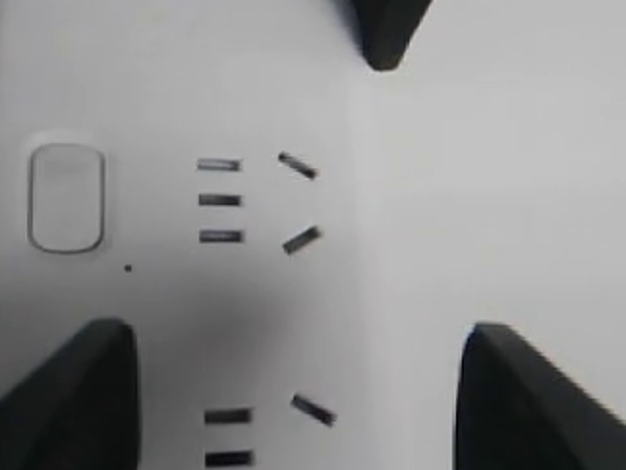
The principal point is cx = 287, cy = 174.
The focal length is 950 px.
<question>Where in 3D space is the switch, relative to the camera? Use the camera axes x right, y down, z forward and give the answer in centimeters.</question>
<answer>(-3.6, 0.0, 15.7)</answer>
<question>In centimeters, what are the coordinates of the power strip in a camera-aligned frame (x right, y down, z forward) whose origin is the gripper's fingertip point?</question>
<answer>(-2.4, -4.9, 4.7)</answer>
